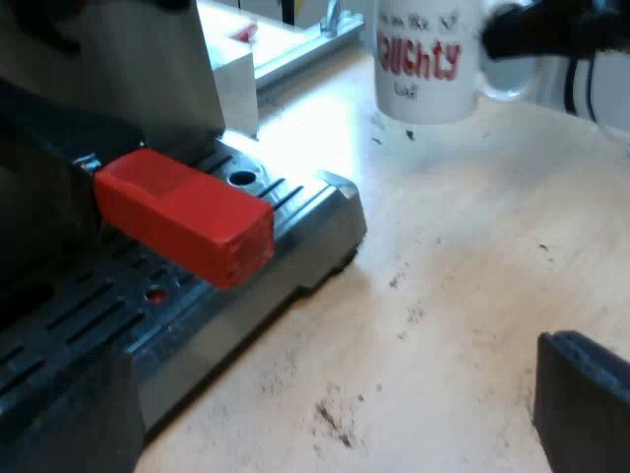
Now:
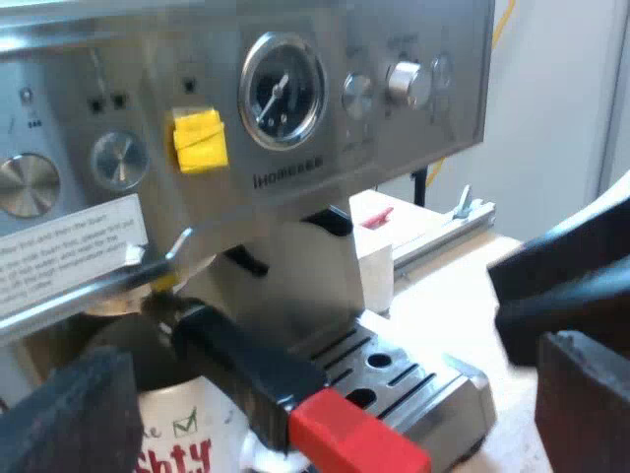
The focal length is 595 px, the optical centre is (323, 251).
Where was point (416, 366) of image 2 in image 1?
[283, 180]
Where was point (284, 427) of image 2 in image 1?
[90, 198]
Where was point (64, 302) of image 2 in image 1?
out of view
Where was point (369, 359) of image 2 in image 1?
[230, 178]
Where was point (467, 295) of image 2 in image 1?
[337, 117]
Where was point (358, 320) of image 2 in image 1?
[218, 140]
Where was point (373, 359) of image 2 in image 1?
[235, 177]
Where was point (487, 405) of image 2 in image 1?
[357, 216]
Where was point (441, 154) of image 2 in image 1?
out of view
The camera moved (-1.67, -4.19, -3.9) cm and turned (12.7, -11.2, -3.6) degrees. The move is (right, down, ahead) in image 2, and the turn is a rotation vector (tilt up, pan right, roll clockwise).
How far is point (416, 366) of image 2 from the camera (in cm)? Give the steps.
Same point in image 1: (283, 180)
Lens distortion: small
Without the rotation = (283, 180) rotated by (-12.7, 11.2, 3.6) degrees = (401, 314)
Shift in y = 314 - 366 = -52 px
Pixels from centre = 314 - 251 = 63 px
Depth = (focal length * move down - pixels from centre * move ahead) / shift = (595 * (-4.19) - 63 * (-3.9)) / (-52) = (-2493.05 - (-245.7)) / (-52) = -2247.35 / (-52) = 43.2 cm
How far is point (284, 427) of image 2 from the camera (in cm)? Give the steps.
Same point in image 1: (90, 198)
Lens distortion: small
Without the rotation = (90, 198) rotated by (-12.7, 11.2, 3.6) degrees = (215, 320)
Shift in y = 320 - 427 = -107 px
Pixels from centre = 320 - 251 = 69 px
Depth = (focal length * move down - pixels from centre * move ahead) / shift = (595 * (-4.19) - 69 * (-3.9)) / (-107) = (-2493.05 - (-269.1)) / (-107) = -2223.95 / (-107) = 20.8 cm
